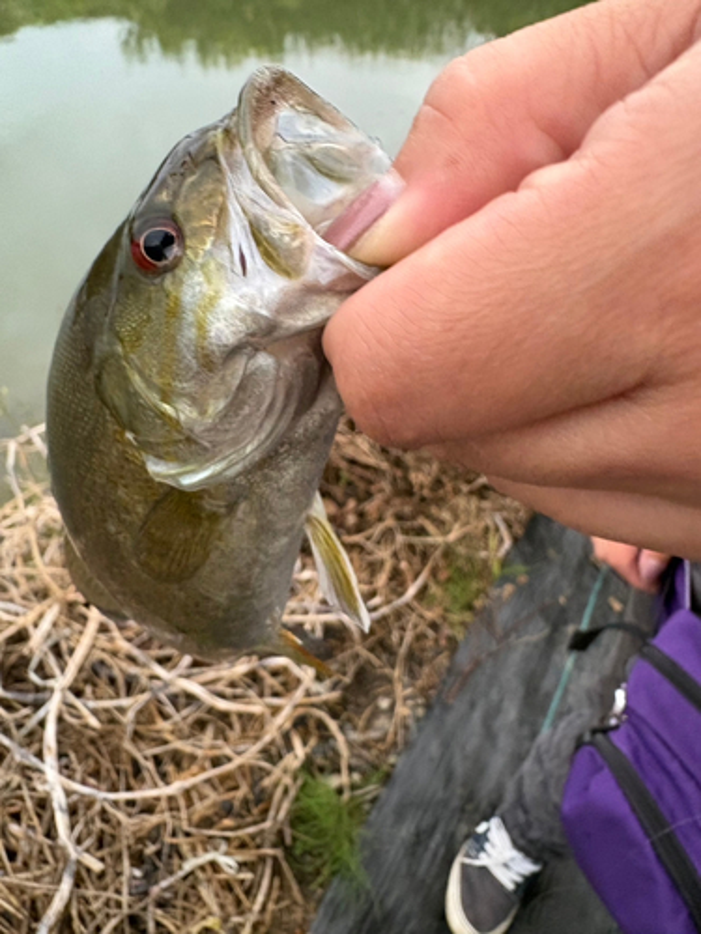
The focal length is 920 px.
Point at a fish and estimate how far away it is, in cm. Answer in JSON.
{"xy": [215, 380], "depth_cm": 14.2}
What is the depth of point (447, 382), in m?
0.118
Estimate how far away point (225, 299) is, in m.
0.136
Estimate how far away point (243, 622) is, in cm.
20.5
